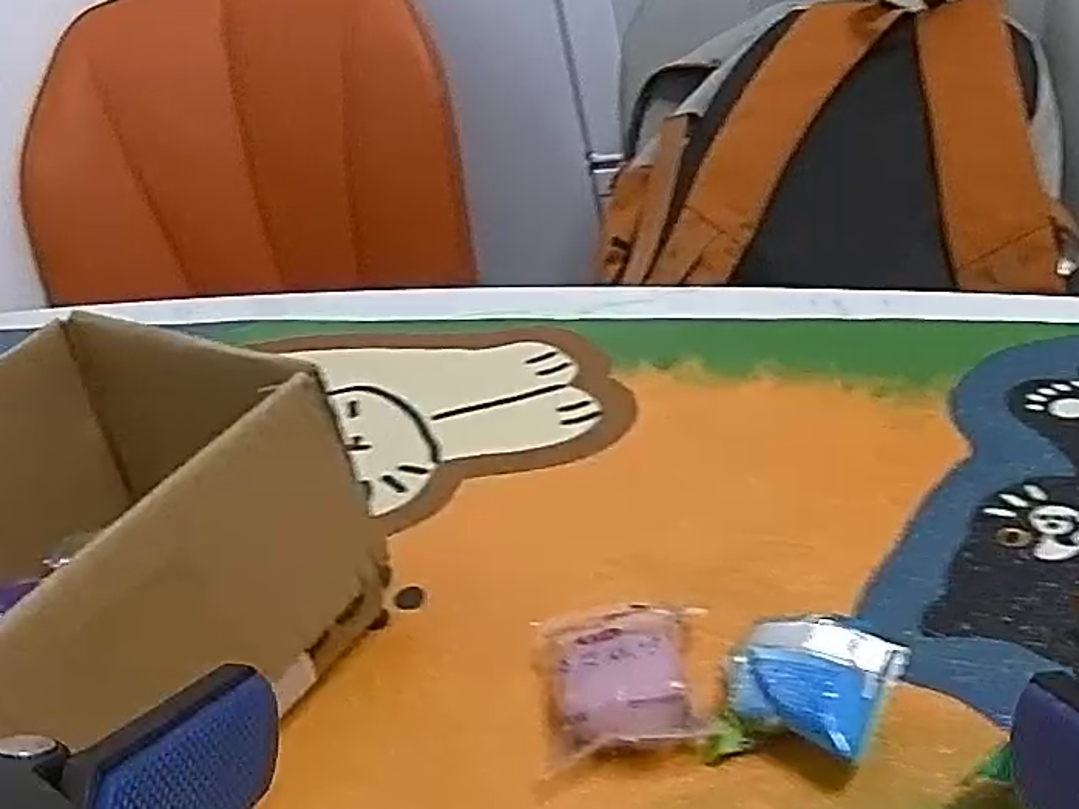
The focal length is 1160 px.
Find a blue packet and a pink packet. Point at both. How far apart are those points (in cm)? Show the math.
Blue packet: pixel (821, 681), depth ≈ 30.8 cm
Pink packet: pixel (616, 673), depth ≈ 32.7 cm
Difference in the image plane ≈ 5.7 cm
Depth difference = 32.7 - 30.8 = 1.9 cm
Distance = sqrt(difference in the image plane^2 + depth difference^2) = sqrt(5.7^2 + 1.9^2) = 6.0 cm
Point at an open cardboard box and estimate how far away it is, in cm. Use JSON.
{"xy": [235, 527], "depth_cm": 32.4}
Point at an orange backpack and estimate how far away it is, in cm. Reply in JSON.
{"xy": [852, 156], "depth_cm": 79.1}
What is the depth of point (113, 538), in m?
0.29
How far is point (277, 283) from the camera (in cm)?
121.2
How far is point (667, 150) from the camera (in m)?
0.87
